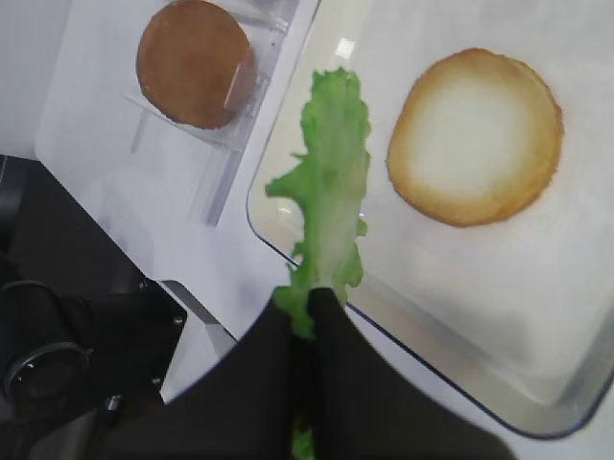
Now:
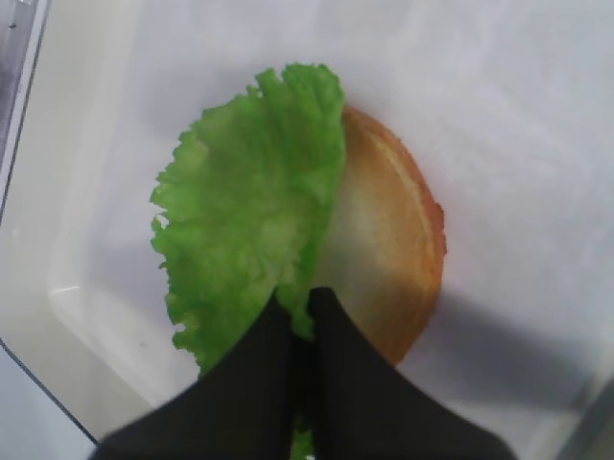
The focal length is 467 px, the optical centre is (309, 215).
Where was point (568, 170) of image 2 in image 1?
out of view
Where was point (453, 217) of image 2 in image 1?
[570, 114]
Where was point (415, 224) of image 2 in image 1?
[547, 111]
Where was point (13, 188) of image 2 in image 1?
[275, 133]
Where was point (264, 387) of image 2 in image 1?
on the gripper
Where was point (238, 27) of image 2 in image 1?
[431, 26]
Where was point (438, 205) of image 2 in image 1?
[561, 108]
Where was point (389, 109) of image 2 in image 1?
[530, 58]
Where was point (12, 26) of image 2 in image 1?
[274, 46]
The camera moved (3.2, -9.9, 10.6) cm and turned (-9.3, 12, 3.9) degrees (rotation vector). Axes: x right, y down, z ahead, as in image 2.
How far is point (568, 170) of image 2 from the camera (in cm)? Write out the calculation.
Match in image 1: out of view, so can't triangulate
Depth by eye: about 12.8 cm
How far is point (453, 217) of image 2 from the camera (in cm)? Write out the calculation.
Match in image 1: (570, 114)
Lens distortion: small
Corrected for the turn = (570, 114) rotated by (9.3, -12, -3.9) degrees = (453, 30)
Shift in y = 30 - 217 = -187 px
Pixels from centre = 30 - 215 = -185 px
Depth = (focal length * move down - pixels from centre * move ahead) / shift = (467 * (-9.9) - (-185) * 10.6) / (-187) = (-4623.3 - (-1961)) / (-187) = -2662.3 / (-187) = 14.2 cm
